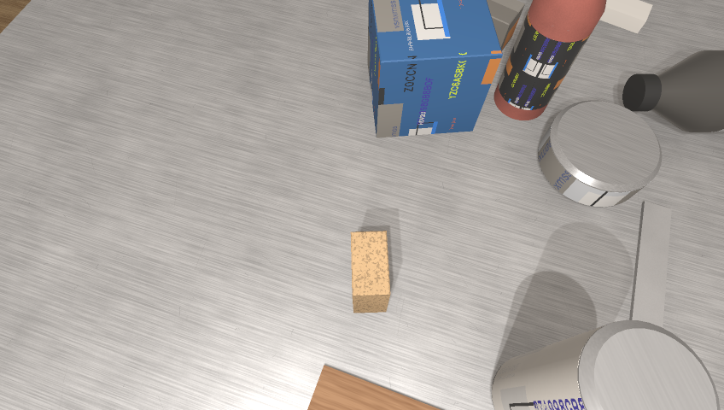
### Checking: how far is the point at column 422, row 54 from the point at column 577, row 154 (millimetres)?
143

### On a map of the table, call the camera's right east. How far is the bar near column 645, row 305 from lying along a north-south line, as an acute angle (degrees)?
21

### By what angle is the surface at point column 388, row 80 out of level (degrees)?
90

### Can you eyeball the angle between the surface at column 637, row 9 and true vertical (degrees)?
90

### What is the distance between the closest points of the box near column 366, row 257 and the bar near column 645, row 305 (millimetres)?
168

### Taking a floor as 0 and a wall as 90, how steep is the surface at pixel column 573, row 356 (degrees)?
90

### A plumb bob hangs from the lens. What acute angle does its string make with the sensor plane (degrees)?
64

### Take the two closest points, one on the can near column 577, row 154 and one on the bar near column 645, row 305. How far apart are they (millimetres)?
9

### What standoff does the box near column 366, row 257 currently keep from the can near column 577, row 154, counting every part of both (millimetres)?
150

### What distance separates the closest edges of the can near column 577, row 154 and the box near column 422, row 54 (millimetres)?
56

